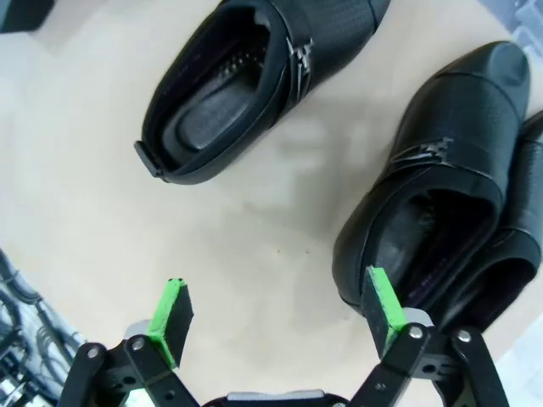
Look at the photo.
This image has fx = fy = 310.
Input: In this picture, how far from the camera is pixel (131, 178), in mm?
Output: Roughly 277 mm
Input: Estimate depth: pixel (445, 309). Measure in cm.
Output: Roughly 18.4 cm
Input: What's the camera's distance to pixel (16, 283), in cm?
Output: Roughly 50.7 cm
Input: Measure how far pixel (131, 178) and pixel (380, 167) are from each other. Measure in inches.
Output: Roughly 9.1 in
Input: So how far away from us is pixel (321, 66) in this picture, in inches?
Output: Roughly 7.6 in
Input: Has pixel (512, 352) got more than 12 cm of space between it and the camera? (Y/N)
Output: Y
